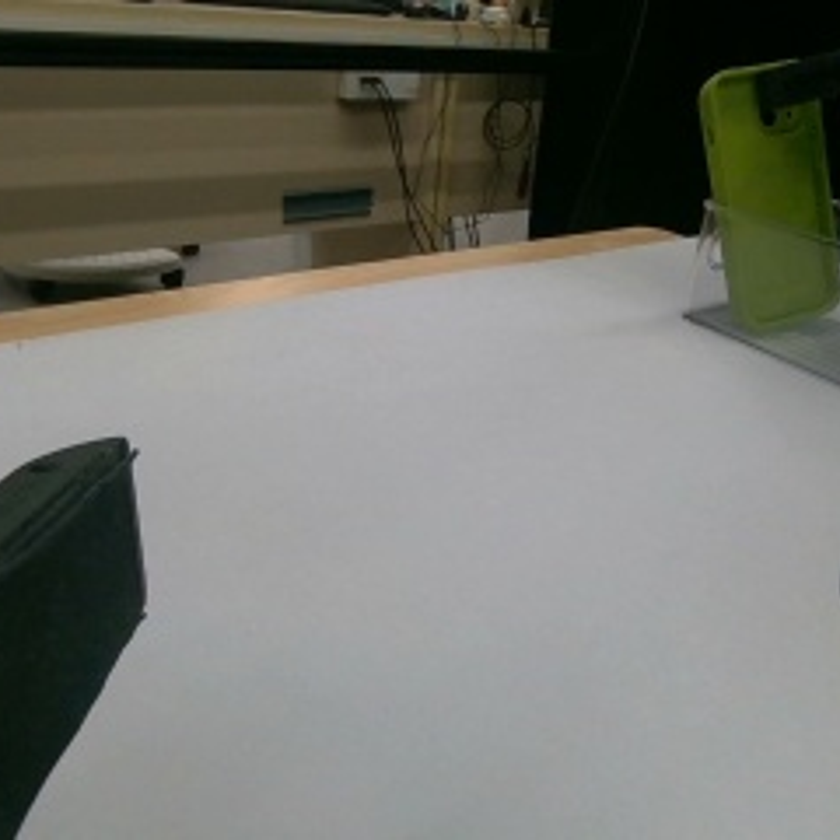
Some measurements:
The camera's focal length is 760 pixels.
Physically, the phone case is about 15.5 cm in length.
